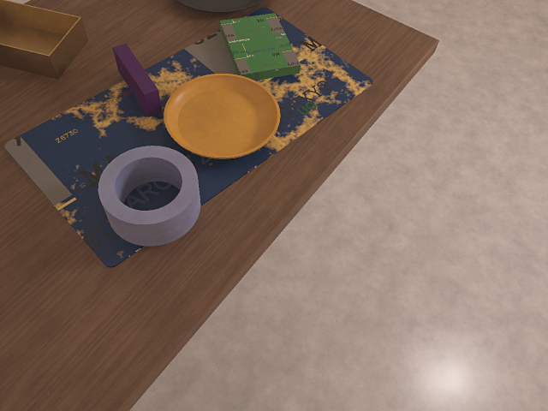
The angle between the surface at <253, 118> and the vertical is 90 degrees.
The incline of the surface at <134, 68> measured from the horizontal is 1 degree.
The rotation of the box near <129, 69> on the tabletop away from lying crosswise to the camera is 58 degrees.
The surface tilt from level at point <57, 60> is 90 degrees.
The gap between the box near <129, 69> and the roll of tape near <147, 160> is 9 cm.
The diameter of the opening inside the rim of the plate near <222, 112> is 15 cm.
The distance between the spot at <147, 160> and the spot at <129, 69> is 16 cm.
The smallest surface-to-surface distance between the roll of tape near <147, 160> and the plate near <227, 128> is 3 cm.
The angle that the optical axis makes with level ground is 56 degrees.
